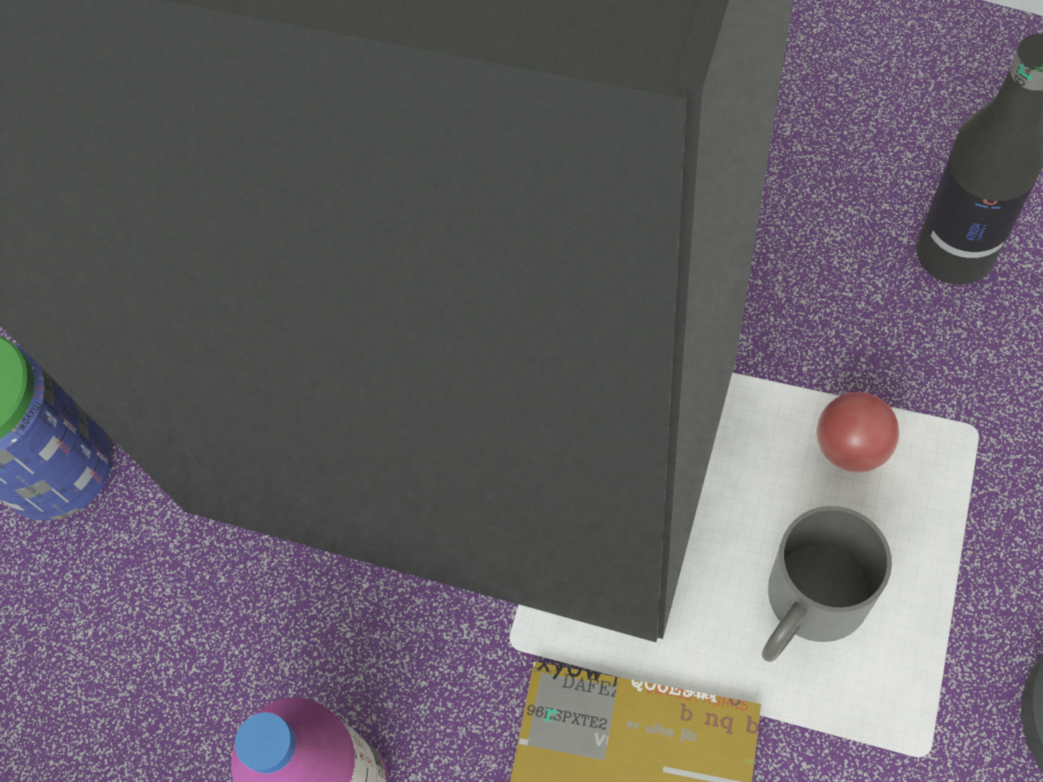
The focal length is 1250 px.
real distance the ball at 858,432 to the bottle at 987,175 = 190 mm.
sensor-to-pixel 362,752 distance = 758 mm.
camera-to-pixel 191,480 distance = 839 mm.
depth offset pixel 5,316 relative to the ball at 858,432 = -208 mm.
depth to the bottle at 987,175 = 831 mm.
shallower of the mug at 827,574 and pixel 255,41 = Pixel 255,41.
